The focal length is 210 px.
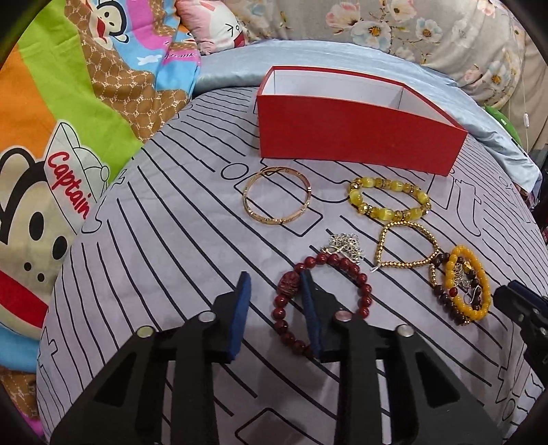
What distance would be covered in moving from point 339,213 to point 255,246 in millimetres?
70

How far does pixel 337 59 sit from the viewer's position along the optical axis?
49.6 centimetres

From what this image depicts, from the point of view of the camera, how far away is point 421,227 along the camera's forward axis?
0.144m

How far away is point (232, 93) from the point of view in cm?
34.2

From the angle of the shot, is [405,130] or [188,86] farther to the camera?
[188,86]

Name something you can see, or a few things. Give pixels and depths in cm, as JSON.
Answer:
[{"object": "box", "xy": [356, 137], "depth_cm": 17.3}, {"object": "bedspread", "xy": [171, 240], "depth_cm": 14.5}]

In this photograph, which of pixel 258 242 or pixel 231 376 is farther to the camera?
pixel 258 242

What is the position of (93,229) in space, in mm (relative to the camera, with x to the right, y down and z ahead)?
(-176, 7, 149)

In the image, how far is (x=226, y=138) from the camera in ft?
0.750

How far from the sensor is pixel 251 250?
14.0 cm

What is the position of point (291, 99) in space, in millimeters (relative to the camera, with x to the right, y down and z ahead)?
(14, -101, 151)

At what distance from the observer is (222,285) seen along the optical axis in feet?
0.411

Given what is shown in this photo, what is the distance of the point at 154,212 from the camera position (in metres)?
0.161

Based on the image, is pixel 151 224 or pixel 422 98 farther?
pixel 422 98

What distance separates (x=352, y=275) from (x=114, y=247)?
0.184m

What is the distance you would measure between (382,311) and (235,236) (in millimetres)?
111

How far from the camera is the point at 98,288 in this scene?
11.6cm

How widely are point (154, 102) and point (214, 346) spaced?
45.1 cm
